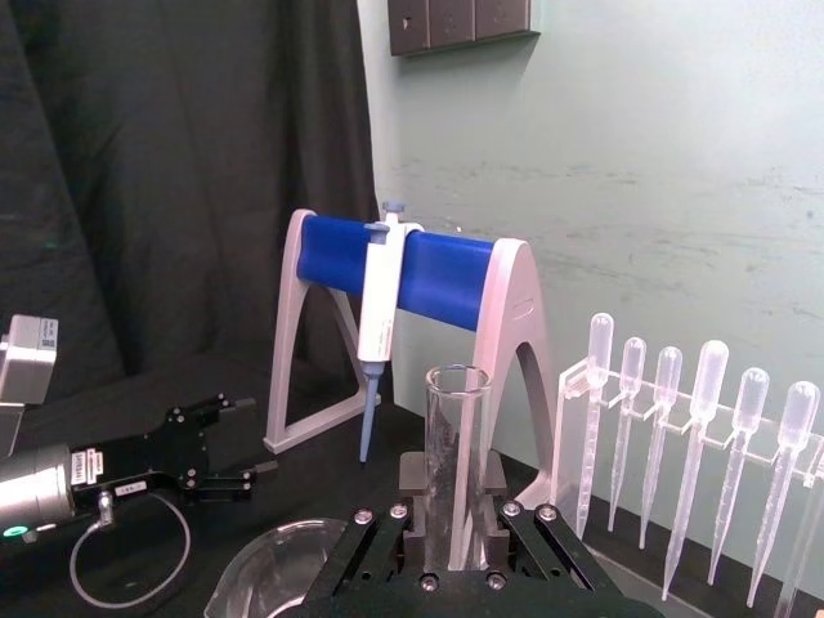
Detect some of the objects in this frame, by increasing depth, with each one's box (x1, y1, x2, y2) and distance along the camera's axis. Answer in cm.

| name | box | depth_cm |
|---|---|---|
| clear glass beaker | [425, 364, 492, 573] | 11.9 |
| white micropipette | [747, 381, 820, 608] | 26.3 |
| white micropipette | [708, 368, 770, 585] | 28.8 |
| white micropipette | [662, 340, 729, 600] | 28.9 |
| white micropipette | [639, 346, 682, 548] | 31.2 |
| white micropipette | [608, 337, 646, 532] | 33.7 |
| white micropipette | [576, 313, 614, 538] | 34.2 |
| black curtain | [0, 0, 377, 397] | 74.6 |

